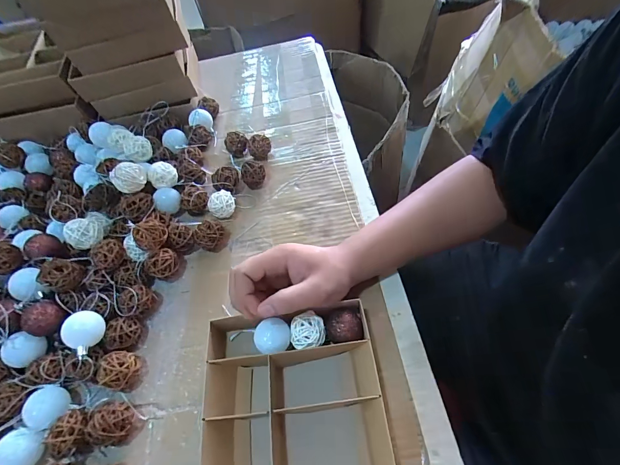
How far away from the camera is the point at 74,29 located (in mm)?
420

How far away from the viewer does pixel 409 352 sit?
1.155 ft

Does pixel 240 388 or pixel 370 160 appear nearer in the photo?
pixel 240 388

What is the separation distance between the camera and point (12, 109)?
0.507 metres

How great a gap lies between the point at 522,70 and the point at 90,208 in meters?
0.645

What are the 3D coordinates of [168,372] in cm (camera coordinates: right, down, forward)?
(-15.6, 15.5, 36.1)

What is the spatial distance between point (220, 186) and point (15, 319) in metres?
0.273

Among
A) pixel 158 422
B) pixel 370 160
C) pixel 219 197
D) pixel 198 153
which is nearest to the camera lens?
pixel 158 422

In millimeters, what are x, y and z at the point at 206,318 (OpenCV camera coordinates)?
(-125, 104, 392)

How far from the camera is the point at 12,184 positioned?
513mm

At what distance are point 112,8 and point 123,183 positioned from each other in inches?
8.48

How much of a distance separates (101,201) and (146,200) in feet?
0.199

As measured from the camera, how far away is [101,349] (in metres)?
0.357

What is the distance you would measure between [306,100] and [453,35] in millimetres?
862

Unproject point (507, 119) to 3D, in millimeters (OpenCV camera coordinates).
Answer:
(222, -126, 365)

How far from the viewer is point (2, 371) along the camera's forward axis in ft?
1.147

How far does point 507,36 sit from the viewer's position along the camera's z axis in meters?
0.515

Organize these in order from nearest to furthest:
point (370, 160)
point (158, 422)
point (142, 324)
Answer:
point (158, 422) < point (142, 324) < point (370, 160)

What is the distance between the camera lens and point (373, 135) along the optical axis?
103.6 cm

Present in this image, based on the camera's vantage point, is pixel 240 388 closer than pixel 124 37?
Yes

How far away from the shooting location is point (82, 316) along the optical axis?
35.0 centimetres

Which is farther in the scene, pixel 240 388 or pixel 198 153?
pixel 198 153

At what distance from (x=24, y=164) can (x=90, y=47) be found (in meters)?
0.225
